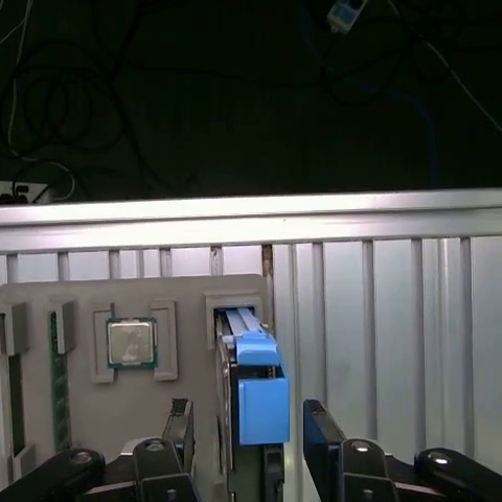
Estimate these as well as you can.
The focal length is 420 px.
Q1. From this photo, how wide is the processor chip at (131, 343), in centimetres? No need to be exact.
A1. I'd say 4 centimetres.

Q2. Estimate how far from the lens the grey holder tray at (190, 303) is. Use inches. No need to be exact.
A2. It's roughly 12 inches from the lens.

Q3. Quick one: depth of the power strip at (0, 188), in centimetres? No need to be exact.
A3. 111 centimetres.

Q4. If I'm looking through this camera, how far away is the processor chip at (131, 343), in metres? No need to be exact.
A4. Looks like 0.30 metres.

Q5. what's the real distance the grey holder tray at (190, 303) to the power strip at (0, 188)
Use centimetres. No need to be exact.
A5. 101 centimetres

